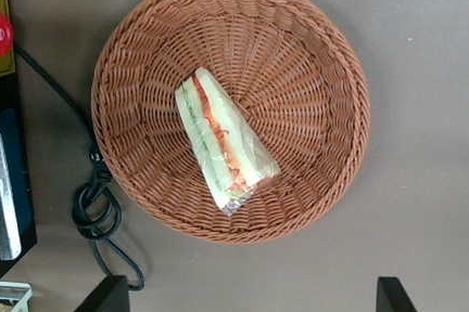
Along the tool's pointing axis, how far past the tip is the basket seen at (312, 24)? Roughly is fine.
28 centimetres.
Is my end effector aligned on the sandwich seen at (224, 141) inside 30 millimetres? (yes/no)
No.
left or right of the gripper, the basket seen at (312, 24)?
Right.
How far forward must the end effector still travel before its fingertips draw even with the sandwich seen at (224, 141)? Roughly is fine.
26 centimetres.
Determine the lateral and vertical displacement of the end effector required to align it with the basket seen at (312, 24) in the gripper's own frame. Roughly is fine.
Right 4 centimetres; up 13 centimetres.
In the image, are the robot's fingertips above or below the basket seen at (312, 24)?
Below.
